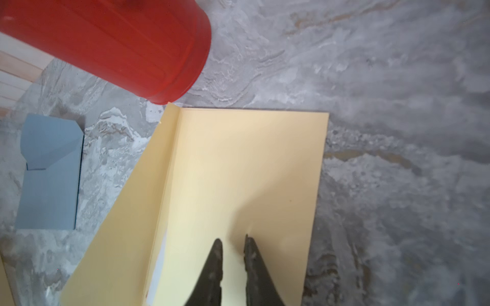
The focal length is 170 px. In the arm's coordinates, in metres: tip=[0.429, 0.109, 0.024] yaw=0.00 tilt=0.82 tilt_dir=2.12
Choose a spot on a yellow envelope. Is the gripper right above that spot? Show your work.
Yellow envelope: pixel (251, 164)
Spot straight below the gripper: (245, 243)
Offset right in the image: about 0.006 m
Offset up in the image: about 0.045 m
Image right, in the arm's axes = (cos(yaw), sin(yaw)) = (cos(0.00), sin(0.00)) = (1.000, 0.000)
Image up, in the arm's axes = (-sin(yaw), cos(yaw)) = (0.000, 1.000)
Move = offset right * image right + offset up * image up = 0.006 * (1.000, 0.000) + 0.045 * (0.000, 1.000) = (0.006, 0.045) m
Goal = tip + move = (0.429, 0.109) + (0.006, 0.045) = (0.435, 0.154) m
Distance to move = sqrt(0.006^2 + 0.045^2) = 0.045 m
Lined up (within 0.02 m)? 0.045 >= 0.02, so no
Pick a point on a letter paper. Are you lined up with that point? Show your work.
Letter paper: pixel (159, 265)
Spot straight below the gripper: (245, 243)
Offset right in the image: about -0.070 m
Offset up in the image: about -0.022 m
Image right, in the arm's axes = (cos(yaw), sin(yaw)) = (cos(0.00), sin(0.00)) = (1.000, 0.000)
Image up, in the arm's axes = (-sin(yaw), cos(yaw)) = (0.000, 1.000)
Move = offset right * image right + offset up * image up = -0.070 * (1.000, 0.000) + (-0.022) * (0.000, 1.000) = (-0.070, -0.022) m
Goal = tip + move = (0.429, 0.109) + (-0.070, -0.022) = (0.359, 0.087) m
Distance to move = sqrt((-0.070)^2 + (-0.022)^2) = 0.073 m
Lined up (within 0.02 m)? 0.073 >= 0.02, so no
